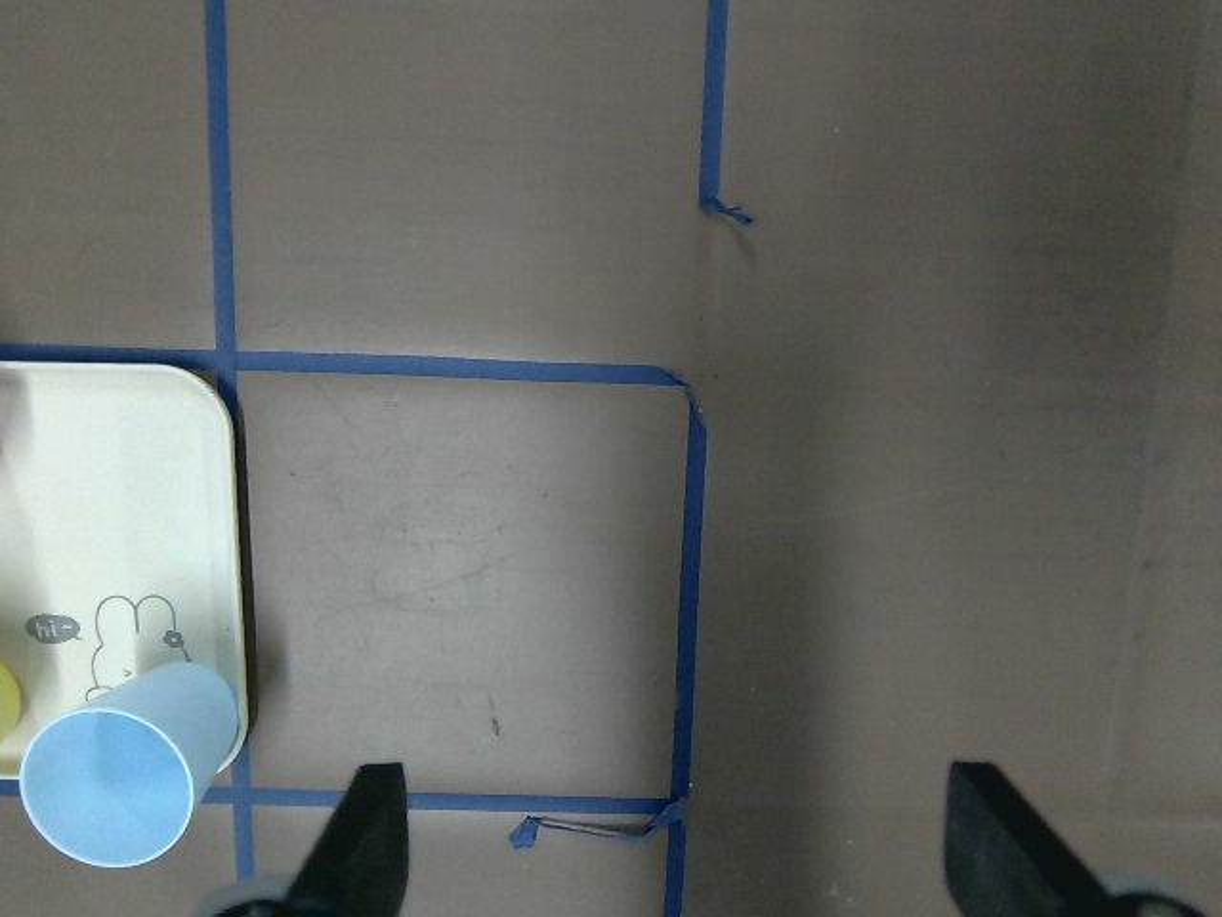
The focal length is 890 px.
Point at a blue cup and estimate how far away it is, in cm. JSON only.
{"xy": [117, 774], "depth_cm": 44.7}
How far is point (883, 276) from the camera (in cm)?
44.9
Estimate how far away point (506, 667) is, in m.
0.479
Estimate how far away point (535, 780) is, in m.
0.490
